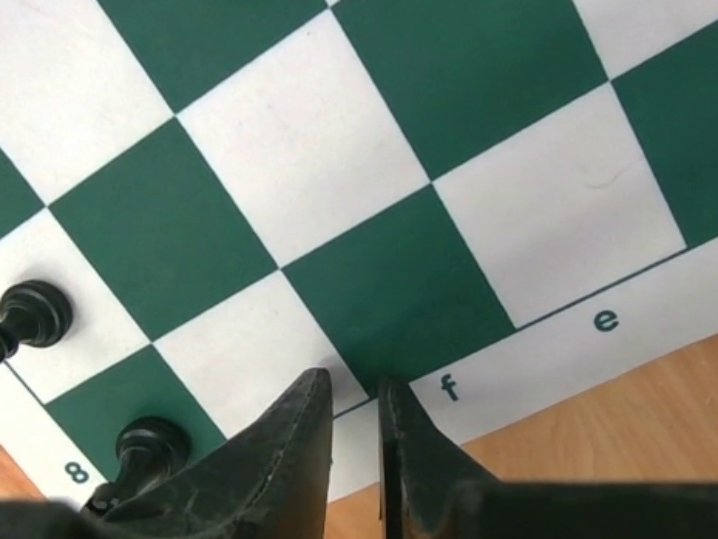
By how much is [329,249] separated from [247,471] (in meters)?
0.06

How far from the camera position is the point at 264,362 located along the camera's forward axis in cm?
15.1

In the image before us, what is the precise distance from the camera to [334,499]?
0.16 metres

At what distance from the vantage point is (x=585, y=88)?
12.1 centimetres

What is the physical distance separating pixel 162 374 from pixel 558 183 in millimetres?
99

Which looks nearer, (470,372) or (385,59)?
(385,59)

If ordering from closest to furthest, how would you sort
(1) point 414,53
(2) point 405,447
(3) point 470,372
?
(2) point 405,447
(1) point 414,53
(3) point 470,372

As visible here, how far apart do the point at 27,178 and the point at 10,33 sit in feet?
0.10

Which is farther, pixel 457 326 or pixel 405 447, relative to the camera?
pixel 457 326

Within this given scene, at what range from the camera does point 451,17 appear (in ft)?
0.39

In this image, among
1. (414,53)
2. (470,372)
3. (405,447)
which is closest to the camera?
(405,447)

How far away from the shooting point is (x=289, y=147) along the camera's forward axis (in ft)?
0.43

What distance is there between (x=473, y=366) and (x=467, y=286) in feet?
0.06

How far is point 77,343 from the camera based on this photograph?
0.515 feet

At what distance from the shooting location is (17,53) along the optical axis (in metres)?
0.13

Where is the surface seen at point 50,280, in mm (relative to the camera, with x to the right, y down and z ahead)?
(-70, 3, 152)

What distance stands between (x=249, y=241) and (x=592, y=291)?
0.07m

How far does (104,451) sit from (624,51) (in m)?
0.15

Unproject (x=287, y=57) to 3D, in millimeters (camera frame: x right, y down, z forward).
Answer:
(-13, -39, 127)

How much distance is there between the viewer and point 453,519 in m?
0.03

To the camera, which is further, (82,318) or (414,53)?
(82,318)

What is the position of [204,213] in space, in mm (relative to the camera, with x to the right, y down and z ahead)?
(-32, -11, 140)

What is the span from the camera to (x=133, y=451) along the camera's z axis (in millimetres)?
156
